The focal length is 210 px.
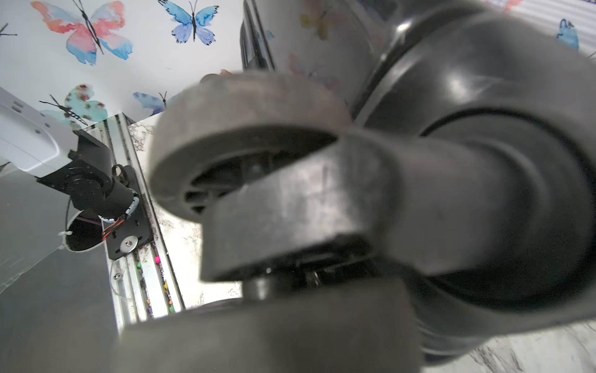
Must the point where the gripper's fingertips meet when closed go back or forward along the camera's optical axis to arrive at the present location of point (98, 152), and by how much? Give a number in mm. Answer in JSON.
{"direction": "forward", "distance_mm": 235}

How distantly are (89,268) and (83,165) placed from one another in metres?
0.178

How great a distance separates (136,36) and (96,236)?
43.1 cm

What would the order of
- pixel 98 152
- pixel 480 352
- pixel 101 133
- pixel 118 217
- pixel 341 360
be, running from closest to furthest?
1. pixel 341 360
2. pixel 480 352
3. pixel 98 152
4. pixel 118 217
5. pixel 101 133

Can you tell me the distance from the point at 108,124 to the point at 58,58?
5.76 inches

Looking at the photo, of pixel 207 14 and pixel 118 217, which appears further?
pixel 207 14

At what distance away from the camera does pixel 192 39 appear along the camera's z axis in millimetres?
549

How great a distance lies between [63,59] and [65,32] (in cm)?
5.4

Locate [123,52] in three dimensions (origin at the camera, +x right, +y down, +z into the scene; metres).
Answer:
(-0.421, -0.298, 0.498)

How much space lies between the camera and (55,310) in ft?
1.071

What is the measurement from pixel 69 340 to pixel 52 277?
0.369 feet

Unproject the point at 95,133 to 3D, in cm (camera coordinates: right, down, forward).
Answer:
(-52.0, -12.4, 53.2)

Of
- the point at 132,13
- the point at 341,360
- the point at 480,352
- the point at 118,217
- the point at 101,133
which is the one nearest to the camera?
the point at 341,360

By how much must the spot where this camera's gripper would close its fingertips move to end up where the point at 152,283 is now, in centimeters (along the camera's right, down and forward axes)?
(-24.2, 9.9, 24.9)

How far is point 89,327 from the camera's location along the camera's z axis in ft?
1.030

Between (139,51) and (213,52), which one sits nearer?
(139,51)

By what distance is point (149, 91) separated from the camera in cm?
57.4

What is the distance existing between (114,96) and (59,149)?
1.228 feet

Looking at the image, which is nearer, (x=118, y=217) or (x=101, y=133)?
(x=118, y=217)

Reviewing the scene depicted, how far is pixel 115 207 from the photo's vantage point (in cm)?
37.2

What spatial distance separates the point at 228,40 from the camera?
0.592m

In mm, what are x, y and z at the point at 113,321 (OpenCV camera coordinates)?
(-283, 192, 317)

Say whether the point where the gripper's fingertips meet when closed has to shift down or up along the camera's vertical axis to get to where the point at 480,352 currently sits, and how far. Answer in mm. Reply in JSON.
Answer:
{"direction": "down", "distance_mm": 165}

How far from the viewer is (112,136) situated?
0.525 metres

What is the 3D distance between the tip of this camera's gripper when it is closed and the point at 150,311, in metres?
0.350

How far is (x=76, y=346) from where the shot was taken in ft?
0.991

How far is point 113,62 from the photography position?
0.502 m
